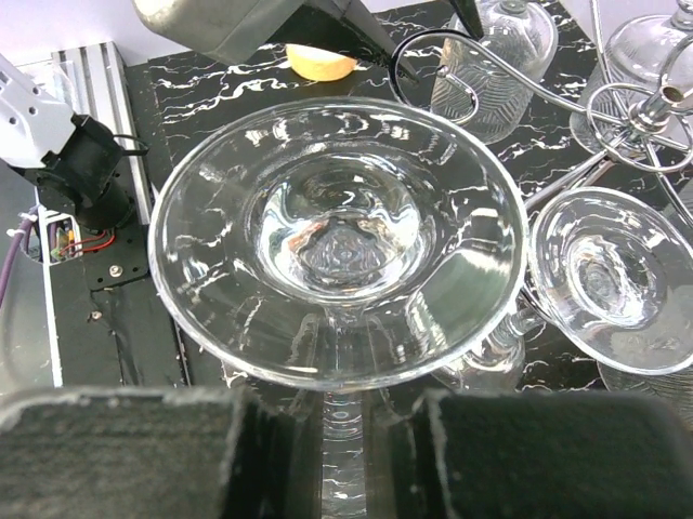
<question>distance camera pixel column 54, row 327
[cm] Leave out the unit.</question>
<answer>46.9</answer>
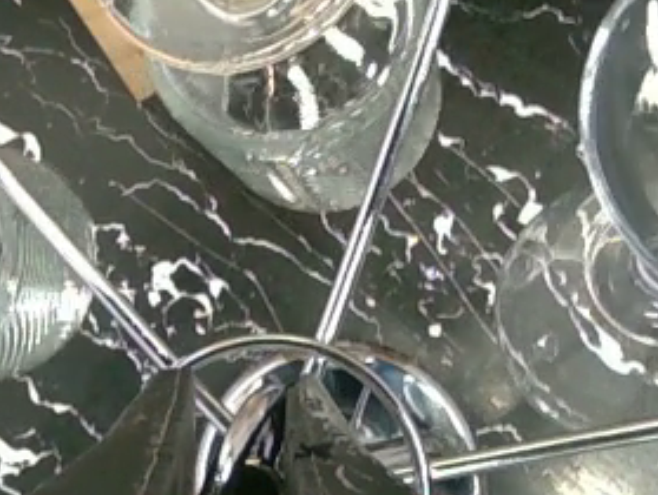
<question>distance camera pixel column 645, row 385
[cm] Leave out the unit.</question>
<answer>47.7</answer>
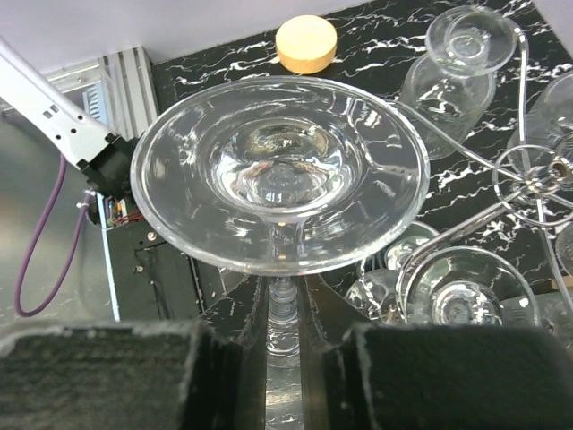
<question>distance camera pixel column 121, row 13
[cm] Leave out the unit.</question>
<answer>61.9</answer>
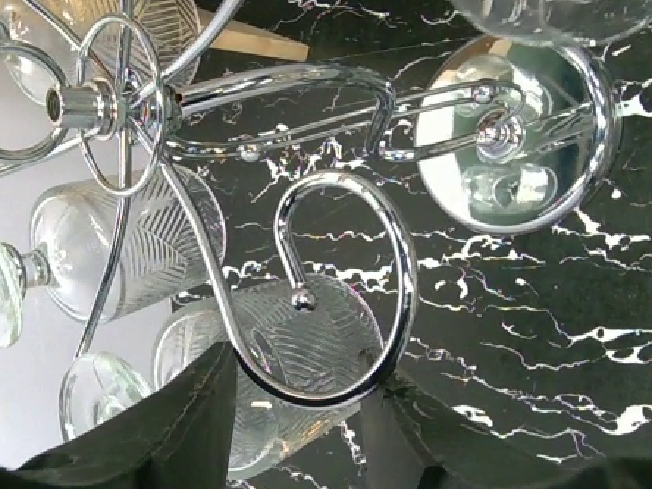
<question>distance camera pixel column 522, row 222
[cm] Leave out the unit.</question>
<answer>41.7</answer>
